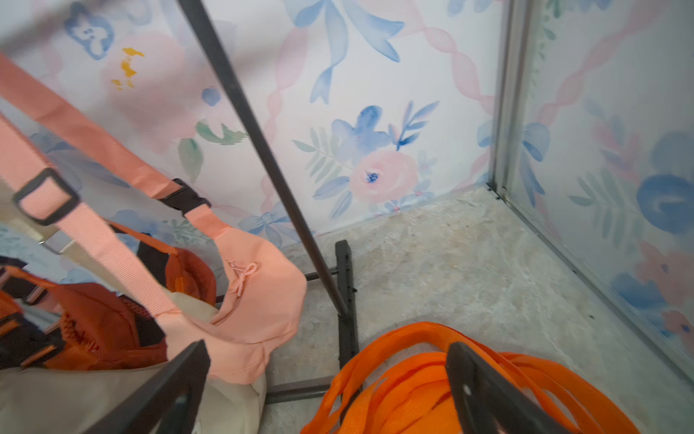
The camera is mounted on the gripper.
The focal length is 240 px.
the peach strap @ x=99, y=143 approach-axis distance ahead of gripper (inches)	7.3
lateral gap from the fingertips to the orange bag @ x=406, y=403 (inches)	3.3 right
offset from gripper axis to the peach strap @ x=99, y=143 (inches)	9.3 left / 1.6 up
